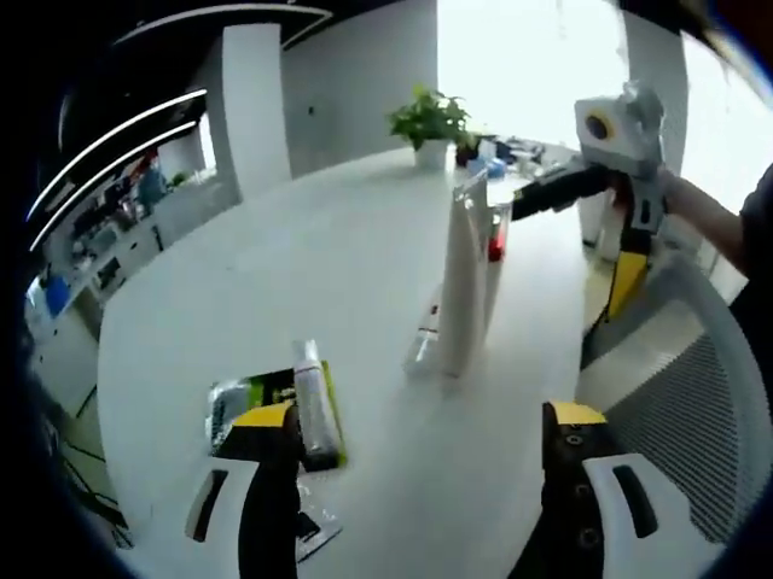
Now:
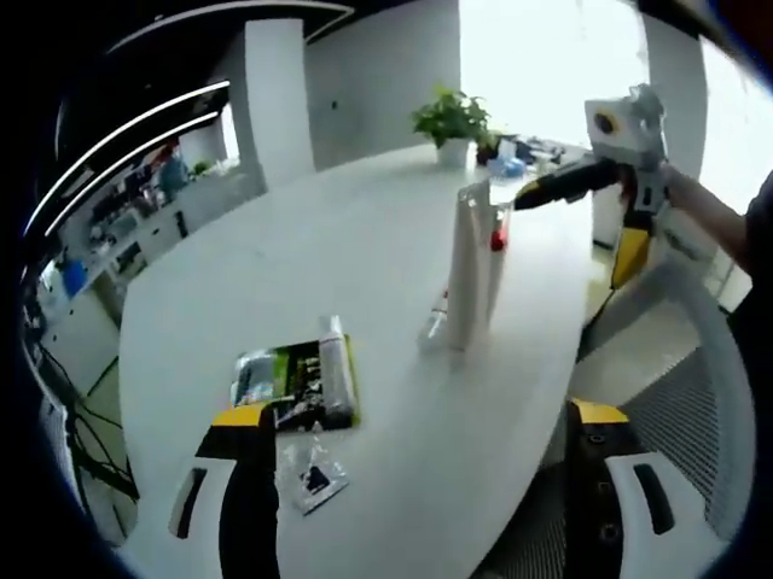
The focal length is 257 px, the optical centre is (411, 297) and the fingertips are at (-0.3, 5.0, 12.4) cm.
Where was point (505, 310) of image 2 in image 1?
[499, 324]
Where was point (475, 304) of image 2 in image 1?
[472, 323]
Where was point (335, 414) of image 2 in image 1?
[316, 456]
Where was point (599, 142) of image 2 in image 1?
[591, 147]
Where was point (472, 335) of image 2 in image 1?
[469, 359]
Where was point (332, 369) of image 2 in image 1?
[310, 402]
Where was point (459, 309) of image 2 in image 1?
[453, 329]
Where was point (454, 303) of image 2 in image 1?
[448, 322]
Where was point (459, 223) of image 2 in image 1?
[454, 227]
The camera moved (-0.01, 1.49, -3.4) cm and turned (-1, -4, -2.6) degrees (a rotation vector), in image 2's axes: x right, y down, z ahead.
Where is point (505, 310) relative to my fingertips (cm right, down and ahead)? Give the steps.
In image 1: (499, 324)
Lens distortion: small
With the camera's turn undone = (499, 324) rotated by (1, 4, 2.6) degrees = (518, 325)
Parallax in y = 325 − 310 = 15 px
Pixels from centre = 325 − 297 = 28 px
Depth = (focal length × move down − pixels from centre × move ahead) ÷ parallax = (257 × 1.49 − 28 × (-3.4)) ÷ 15 = (382.93 − (-95.2)) ÷ 15 = 478.13 ÷ 15 = 31.9 cm
Right of the camera ≈ 12.3 cm
Down from the camera ≈ 1.8 cm
Offset = (right, down, depth) − fingertips = (12.3, 1.8, 31.9) − (-0.3, 5.0, 12.4) = (12.6, -3.2, 19.5) cm
Between the fingers? no
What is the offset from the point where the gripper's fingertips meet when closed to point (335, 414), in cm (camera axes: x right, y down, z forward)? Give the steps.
In image 1: (316, 456)
Lens distortion: too large to triangulate
Depth ≈ 20.5 cm
Right of the camera ≈ -6.8 cm
Down from the camera ≈ 10.5 cm
Offset = (right, down, depth) − fingertips = (-6.8, 10.5, 20.5) − (-0.3, 5.0, 12.4) = (-6.5, 5.5, 8.1) cm
Between the fingers? no
